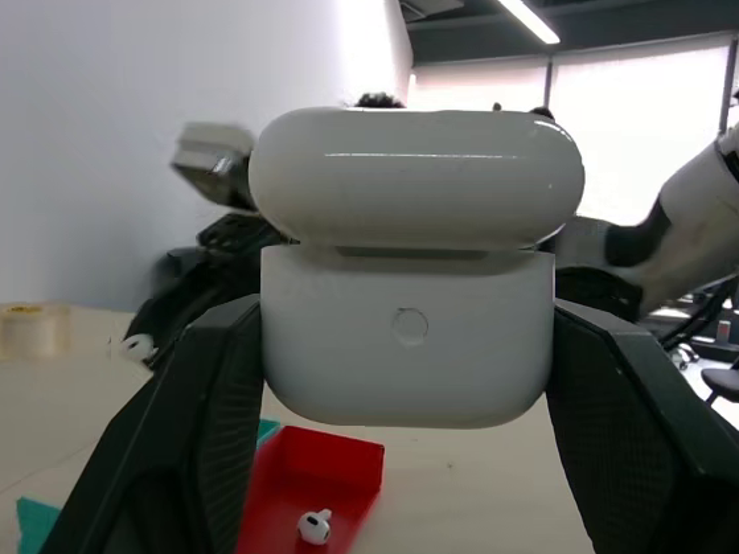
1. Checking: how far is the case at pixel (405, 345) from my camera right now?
The depth is 8.6 cm.
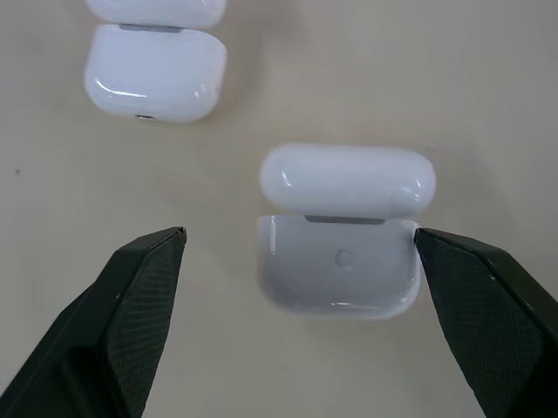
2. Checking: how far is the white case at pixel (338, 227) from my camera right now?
The depth is 9.3 cm.
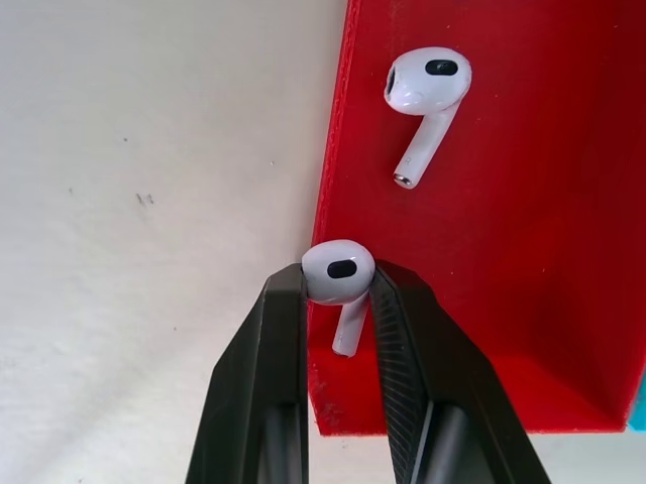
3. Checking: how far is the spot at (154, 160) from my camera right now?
The depth is 11.6 cm.
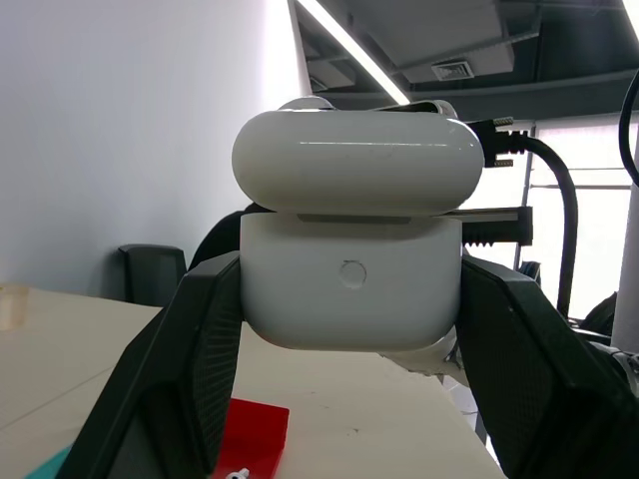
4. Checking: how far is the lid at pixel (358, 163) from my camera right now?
The depth is 7.3 cm.
